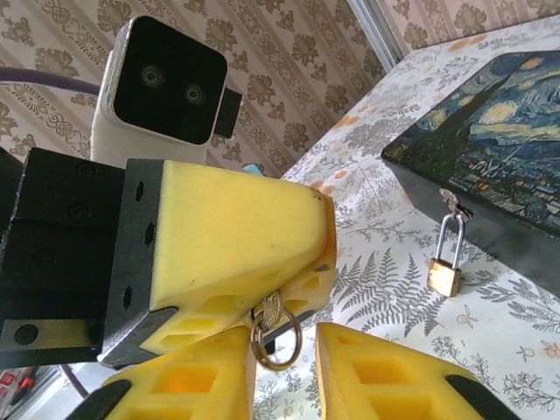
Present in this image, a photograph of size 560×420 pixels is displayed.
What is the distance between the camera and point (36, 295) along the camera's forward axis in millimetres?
104

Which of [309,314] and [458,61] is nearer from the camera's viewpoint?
[309,314]

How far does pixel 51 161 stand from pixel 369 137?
572 millimetres

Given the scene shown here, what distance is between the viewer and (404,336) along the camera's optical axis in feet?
1.01

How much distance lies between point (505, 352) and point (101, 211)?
0.925 feet

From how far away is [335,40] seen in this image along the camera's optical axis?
2.647 ft

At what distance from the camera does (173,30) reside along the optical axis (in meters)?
0.13

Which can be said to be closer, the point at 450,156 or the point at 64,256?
the point at 64,256

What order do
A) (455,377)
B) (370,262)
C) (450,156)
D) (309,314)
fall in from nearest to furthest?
(455,377) < (309,314) < (450,156) < (370,262)

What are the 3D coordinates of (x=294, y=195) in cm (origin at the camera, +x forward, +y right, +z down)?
(7.3, 0.3, -0.3)

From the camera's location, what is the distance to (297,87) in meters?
0.80

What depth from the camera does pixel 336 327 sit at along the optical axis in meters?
0.09

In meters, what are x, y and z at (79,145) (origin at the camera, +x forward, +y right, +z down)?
(0.654, -0.393, -0.124)

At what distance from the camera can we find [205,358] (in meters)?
0.07

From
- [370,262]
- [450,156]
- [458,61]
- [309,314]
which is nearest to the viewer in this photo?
[309,314]

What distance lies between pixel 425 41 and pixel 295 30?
297 millimetres

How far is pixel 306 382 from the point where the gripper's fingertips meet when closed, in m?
0.28

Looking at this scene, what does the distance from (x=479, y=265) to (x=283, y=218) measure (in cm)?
30.1

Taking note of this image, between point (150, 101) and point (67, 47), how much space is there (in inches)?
25.00

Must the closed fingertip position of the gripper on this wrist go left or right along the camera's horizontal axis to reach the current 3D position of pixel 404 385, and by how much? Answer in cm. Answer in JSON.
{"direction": "right", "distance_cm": 2.1}

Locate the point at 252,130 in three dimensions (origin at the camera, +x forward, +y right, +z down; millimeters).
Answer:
(778, -69, -180)

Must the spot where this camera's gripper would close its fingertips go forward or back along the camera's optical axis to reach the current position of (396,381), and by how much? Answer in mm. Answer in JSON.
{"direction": "back", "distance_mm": 22}

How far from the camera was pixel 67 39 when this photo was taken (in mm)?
606

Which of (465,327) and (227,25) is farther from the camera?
(227,25)

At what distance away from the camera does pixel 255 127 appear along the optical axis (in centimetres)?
77.9

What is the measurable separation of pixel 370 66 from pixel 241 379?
0.92 m

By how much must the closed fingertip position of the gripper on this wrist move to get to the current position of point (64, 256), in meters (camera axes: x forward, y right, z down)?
(0.013, -0.070, -0.021)
